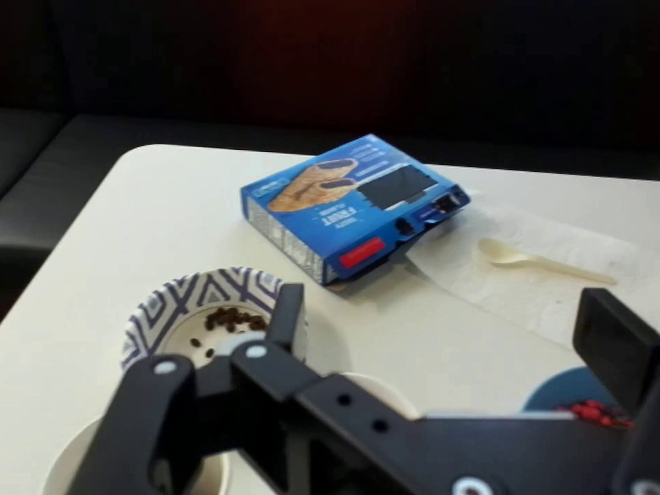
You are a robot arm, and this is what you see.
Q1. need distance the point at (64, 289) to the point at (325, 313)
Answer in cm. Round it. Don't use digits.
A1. Twenty-five centimetres.

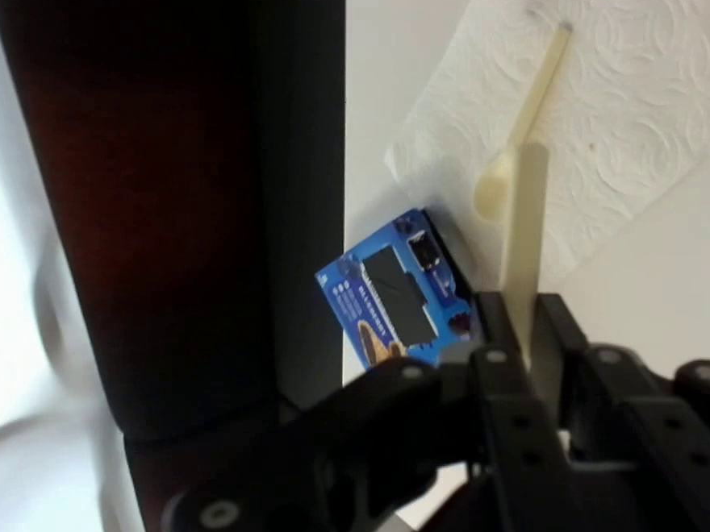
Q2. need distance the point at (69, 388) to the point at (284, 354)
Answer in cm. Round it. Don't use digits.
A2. Forty-two centimetres.

